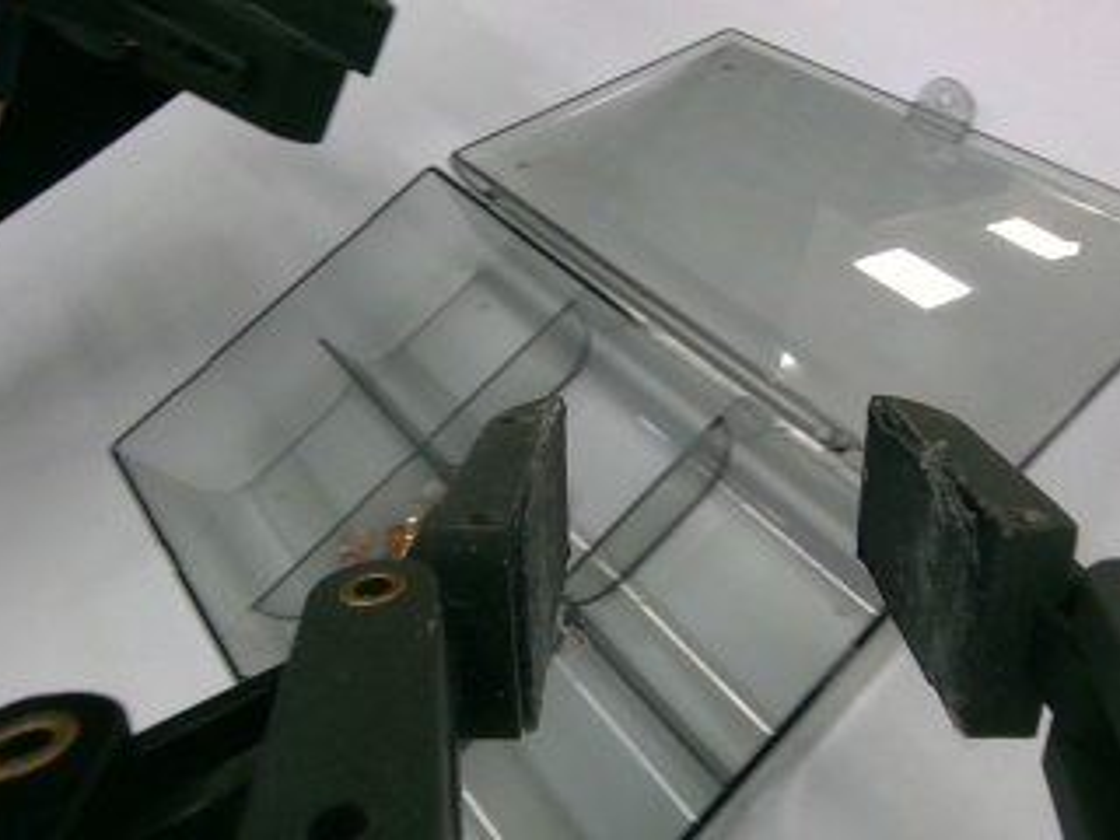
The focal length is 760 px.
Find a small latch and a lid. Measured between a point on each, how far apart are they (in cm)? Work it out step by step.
Small latch: at (943, 110), depth ≈ 24.4 cm
Lid: at (866, 253), depth ≈ 22.8 cm
Offset across the image ≈ 5.8 cm
Depth offset = 24.4 − 22.8 = 1.6 cm
Total distance = √(offset across the image² + depth offset²) = √(5.8² + 1.6²) = 6.0 cm
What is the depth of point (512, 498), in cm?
7.4
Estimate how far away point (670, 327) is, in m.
0.18
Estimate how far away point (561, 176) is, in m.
0.28
